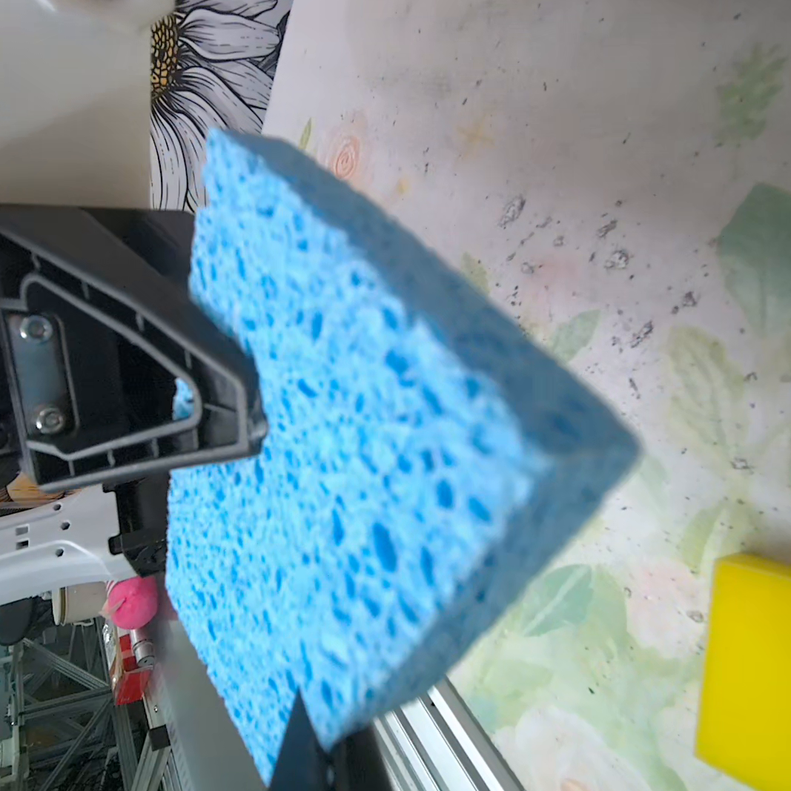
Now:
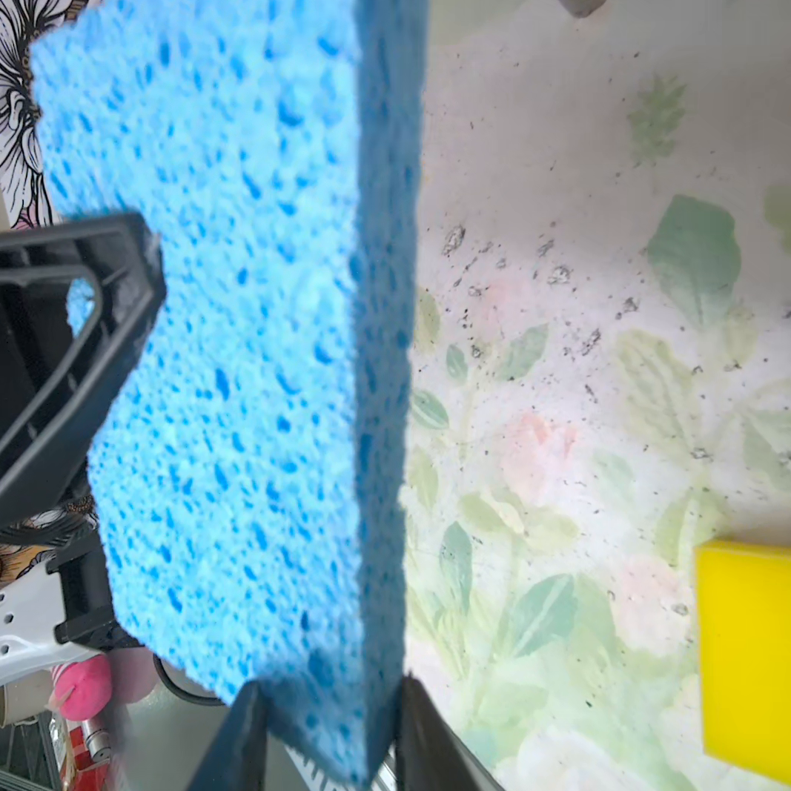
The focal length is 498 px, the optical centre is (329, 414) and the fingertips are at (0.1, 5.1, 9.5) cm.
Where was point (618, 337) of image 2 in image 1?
[671, 332]
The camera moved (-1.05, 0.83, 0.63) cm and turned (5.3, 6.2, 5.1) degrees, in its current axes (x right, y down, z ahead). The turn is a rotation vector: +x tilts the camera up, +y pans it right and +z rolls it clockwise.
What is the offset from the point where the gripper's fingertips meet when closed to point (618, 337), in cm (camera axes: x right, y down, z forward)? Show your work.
Same point in image 1: (671, 332)
Lens distortion: small
With the camera's turn undone = (671, 332) rotated by (-5.3, -6.2, -5.1) degrees = (587, 357)
Shift in x = 587 - 618 = -31 px
Pixels from centre = 587 - 329 = 258 px
Depth = (focal length * move right - pixels from centre * move ahead) / shift = (498 * (-1.05) - 258 * 0.63) / (-31) = (-522.9 - 162.54) / (-31) = -685.44 / (-31) = 22.1 cm
Right of the camera: about 12.9 cm
Down from the camera: about -3.2 cm
Offset = (right, down, depth) - fingertips = (12.9, -3.2, 22.1) - (0.1, 5.1, 9.5) = (12.8, -8.3, 12.6) cm
Between the fingers? no
